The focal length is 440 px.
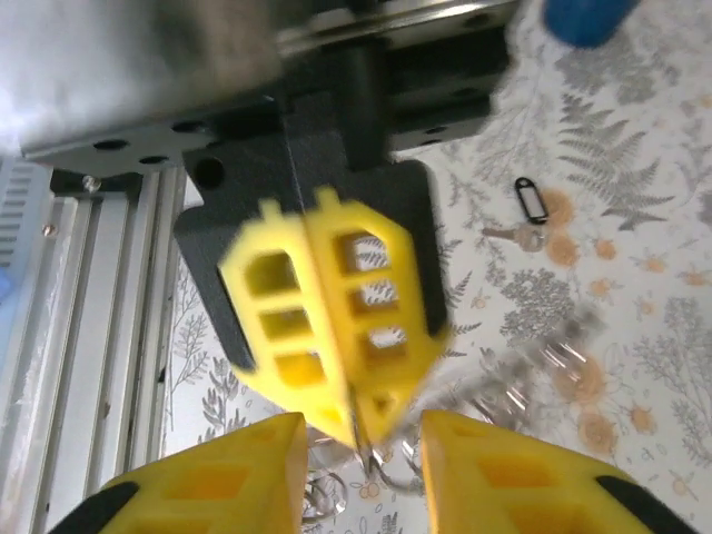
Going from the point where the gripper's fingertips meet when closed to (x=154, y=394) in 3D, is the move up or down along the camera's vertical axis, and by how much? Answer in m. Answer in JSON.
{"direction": "down", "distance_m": 0.058}

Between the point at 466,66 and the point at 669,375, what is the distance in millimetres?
348

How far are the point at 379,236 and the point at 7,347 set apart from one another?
0.352 meters

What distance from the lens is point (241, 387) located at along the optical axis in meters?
0.315

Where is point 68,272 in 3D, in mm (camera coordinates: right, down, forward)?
(-228, 4, 338)

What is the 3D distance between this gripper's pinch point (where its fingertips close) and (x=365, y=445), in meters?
0.017

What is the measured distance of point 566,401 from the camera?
32.5 centimetres

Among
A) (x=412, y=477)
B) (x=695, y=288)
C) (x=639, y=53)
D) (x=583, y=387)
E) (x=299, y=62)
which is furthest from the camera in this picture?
(x=639, y=53)

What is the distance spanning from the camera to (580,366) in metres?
0.335

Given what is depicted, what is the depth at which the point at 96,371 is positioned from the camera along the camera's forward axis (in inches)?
12.38

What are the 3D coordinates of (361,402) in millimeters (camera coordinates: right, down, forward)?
(0, 32, 103)

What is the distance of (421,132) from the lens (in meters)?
0.122

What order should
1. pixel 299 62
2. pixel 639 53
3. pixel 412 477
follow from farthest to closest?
1. pixel 639 53
2. pixel 412 477
3. pixel 299 62

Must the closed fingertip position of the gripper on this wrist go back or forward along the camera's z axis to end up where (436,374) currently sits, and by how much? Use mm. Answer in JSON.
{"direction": "forward", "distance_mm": 234}

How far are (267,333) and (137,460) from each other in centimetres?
27.0

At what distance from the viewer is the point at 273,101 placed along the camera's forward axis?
0.269ft

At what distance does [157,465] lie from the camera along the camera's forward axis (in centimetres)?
7.0

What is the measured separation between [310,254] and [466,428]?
0.045 metres

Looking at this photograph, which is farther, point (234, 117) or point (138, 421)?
point (138, 421)

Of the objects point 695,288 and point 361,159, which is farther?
point 695,288

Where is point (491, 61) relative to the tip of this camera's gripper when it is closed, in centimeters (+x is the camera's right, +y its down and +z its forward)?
(2.9, -8.3, 0.6)

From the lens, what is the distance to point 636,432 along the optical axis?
319 mm

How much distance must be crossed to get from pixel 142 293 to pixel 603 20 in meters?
0.495

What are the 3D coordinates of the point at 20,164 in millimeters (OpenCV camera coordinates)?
(-292, -88, 370)

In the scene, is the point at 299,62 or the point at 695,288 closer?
the point at 299,62

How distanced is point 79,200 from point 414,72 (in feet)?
1.179

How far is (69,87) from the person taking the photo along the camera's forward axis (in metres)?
0.079
